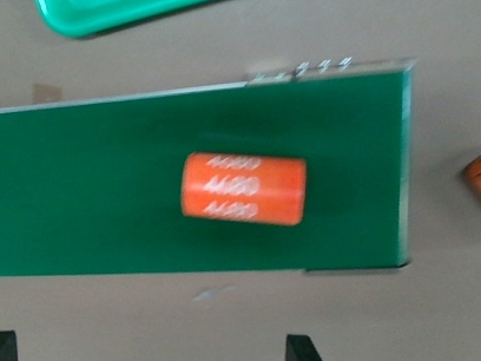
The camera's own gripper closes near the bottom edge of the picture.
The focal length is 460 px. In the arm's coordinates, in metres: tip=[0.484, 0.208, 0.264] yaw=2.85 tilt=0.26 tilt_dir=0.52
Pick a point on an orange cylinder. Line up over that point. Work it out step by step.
Orange cylinder: pixel (225, 186)
Spot straight below the gripper: (211, 194)
Gap right in the image ≈ 0.010 m
Gap up in the image ≈ 0.005 m
Image right, in the arm's axes = (cos(yaw), sin(yaw)) = (cos(2.85), sin(2.85)) = (-0.958, 0.287)
Image up, in the arm's axes = (-sin(yaw), cos(yaw)) = (-0.287, -0.958)
Move = gap right × image right + gap up × image up = 0.010 × (-0.958, 0.287) + 0.005 × (-0.287, -0.958) = (-0.011, -0.002) m
New position = tip + move = (0.484, 0.208) + (-0.011, -0.002) = (0.473, 0.206) m
Distance to move = √((-0.011)² + (-0.002)²) = 0.011 m
Already lined up (within 0.02 m)? 0.011 < 0.02, so yes
